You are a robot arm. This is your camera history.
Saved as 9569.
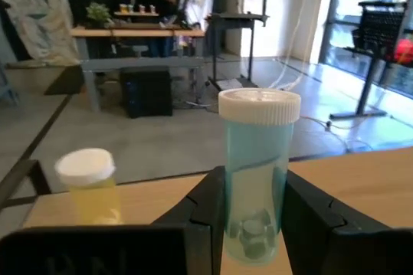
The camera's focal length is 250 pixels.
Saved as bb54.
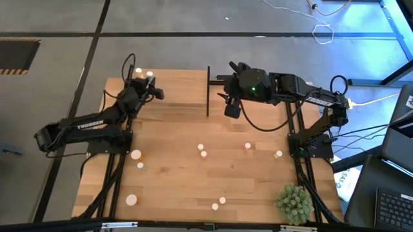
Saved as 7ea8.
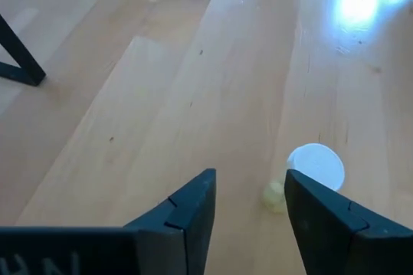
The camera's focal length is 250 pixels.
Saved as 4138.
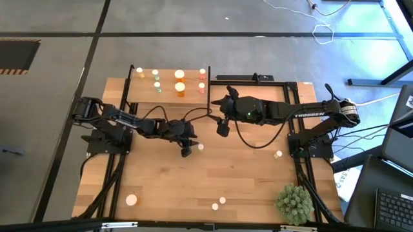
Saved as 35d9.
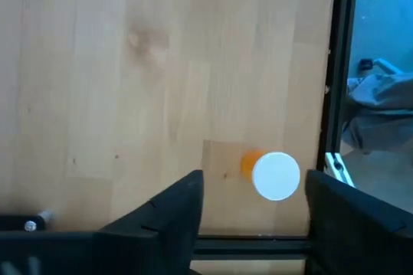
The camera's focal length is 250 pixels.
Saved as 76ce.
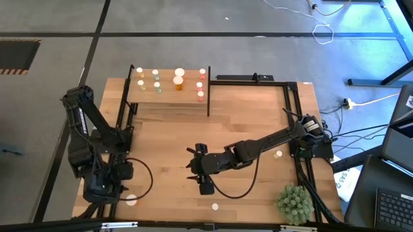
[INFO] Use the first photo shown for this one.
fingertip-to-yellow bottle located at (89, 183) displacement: left 8.4 centimetres, then down 1.1 centimetres, then forward 1.8 centimetres
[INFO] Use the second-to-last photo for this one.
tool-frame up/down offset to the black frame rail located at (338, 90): up 0.7 centimetres
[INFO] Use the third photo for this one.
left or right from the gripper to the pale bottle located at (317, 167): right
